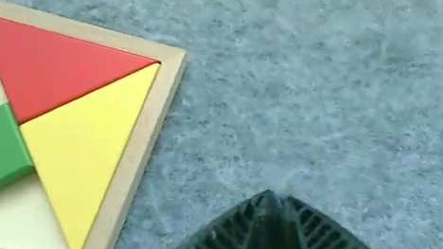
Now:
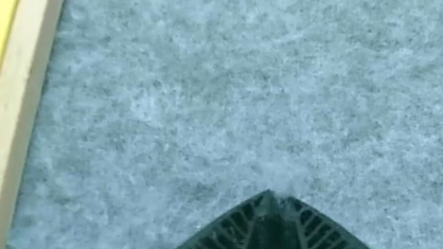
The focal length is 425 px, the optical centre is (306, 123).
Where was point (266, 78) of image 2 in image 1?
[313, 163]
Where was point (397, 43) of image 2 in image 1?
[409, 148]
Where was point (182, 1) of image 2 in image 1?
[260, 101]
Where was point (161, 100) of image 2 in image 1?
[238, 171]
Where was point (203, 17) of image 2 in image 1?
[273, 114]
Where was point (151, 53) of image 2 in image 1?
[235, 136]
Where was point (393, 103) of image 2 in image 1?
[402, 193]
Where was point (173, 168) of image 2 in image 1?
hidden
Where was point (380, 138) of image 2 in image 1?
[390, 218]
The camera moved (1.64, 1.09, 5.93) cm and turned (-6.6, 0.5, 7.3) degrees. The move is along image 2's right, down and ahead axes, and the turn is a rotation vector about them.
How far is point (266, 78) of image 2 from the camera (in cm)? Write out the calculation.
Match in image 1: (313, 163)
Lens distortion: small
Without the rotation = (313, 163) rotated by (6.6, -0.5, -7.3) degrees = (311, 113)
Parallax in x = 311 - 266 = 45 px
Pixels from centre = 311 - 306 = 5 px
Depth = (focal length × move right - pixels from centre × move ahead) / parallax = (425 × 1.64 - 5 × 5.93) / 45 = (697 - 29.65) / 45 = 667.35 / 45 = 14.8 cm
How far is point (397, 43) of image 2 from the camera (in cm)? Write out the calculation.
Match in image 1: (409, 148)
Lens distortion: small
Without the rotation = (409, 148) rotated by (6.6, -0.5, -7.3) degrees = (404, 86)
Parallax in y = 86 - 43 = 43 px
Pixels from centre = 86 - 123 = -37 px
Depth = (focal length × move down - pixels from centre × move ahead) / parallax = (425 × 1.09 - (-37) × 5.93) / 43 = (463.25 - (-219.41)) / 43 = 682.66 / 43 = 15.9 cm
